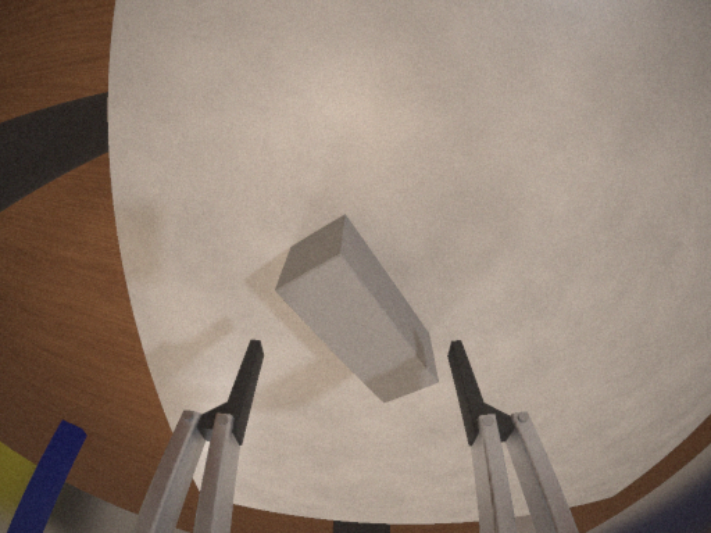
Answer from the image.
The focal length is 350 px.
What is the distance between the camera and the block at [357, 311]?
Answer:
151 millimetres
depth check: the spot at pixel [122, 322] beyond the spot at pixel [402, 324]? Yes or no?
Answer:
Yes
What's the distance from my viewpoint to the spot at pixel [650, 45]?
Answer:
109 millimetres
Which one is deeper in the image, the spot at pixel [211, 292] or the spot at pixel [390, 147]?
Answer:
The spot at pixel [211, 292]
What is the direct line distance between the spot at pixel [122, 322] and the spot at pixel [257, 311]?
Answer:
1188 millimetres
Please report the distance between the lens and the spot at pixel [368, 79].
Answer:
136 millimetres
